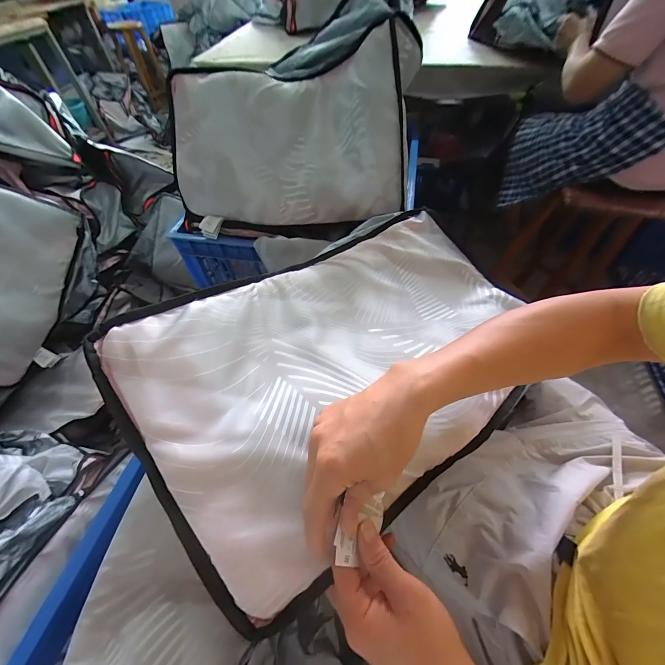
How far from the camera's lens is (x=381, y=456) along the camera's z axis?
229 millimetres

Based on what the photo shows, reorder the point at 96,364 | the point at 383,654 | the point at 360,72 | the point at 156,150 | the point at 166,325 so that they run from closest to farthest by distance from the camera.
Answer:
the point at 383,654 → the point at 96,364 → the point at 166,325 → the point at 360,72 → the point at 156,150

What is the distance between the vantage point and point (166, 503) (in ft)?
0.864

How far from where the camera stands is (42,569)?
1.716ft

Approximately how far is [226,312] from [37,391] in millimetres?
1094

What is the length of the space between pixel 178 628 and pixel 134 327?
0.413 m

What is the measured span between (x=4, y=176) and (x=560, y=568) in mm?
1699

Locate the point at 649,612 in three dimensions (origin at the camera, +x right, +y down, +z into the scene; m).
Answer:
(0.244, 0.215, 0.232)

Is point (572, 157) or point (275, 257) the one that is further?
point (572, 157)

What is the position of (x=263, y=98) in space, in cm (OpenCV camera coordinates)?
(-16.0, -54.2, 69.9)

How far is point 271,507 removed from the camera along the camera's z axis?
27.0 cm

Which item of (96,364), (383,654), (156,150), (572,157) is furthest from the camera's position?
(156,150)

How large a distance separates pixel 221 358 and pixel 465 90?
4.803 ft

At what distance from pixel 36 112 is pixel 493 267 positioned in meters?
1.729

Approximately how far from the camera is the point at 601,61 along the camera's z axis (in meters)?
0.712

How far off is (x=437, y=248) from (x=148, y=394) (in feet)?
1.678

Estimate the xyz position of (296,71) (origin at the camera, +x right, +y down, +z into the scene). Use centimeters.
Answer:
(-8.8, -64.0, 74.1)

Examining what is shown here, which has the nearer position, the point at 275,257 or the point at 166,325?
the point at 166,325

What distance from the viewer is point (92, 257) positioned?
1.014 metres

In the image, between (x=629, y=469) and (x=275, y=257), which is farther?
(x=275, y=257)

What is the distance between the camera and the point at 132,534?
1.465 feet

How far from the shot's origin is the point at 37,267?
90.5 centimetres

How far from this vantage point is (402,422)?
234mm
